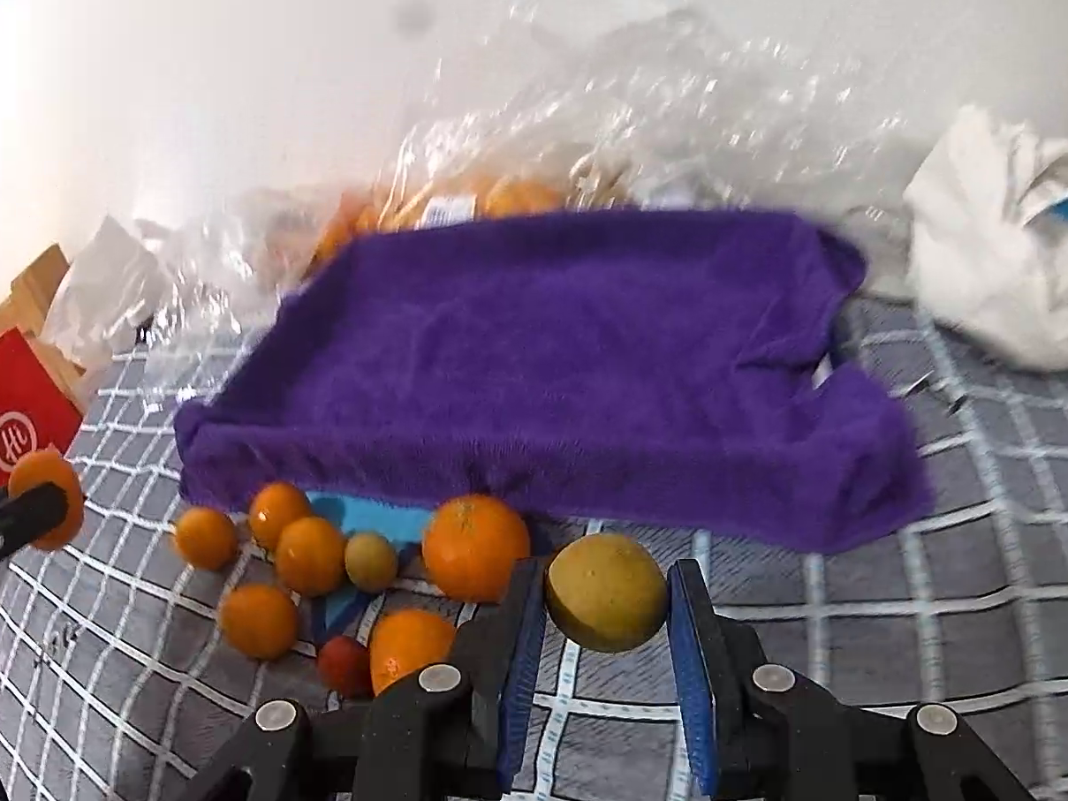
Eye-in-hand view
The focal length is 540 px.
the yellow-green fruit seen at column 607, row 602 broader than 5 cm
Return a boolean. false
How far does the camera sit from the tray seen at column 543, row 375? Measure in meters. Its depth is about 0.274 m.
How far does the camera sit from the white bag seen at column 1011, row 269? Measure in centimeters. It's 21.1 cm away.
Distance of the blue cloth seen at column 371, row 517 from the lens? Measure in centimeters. About 22.7 cm.
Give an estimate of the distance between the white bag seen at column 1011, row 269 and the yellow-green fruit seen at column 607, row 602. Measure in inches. They're about 10.3 in apart.
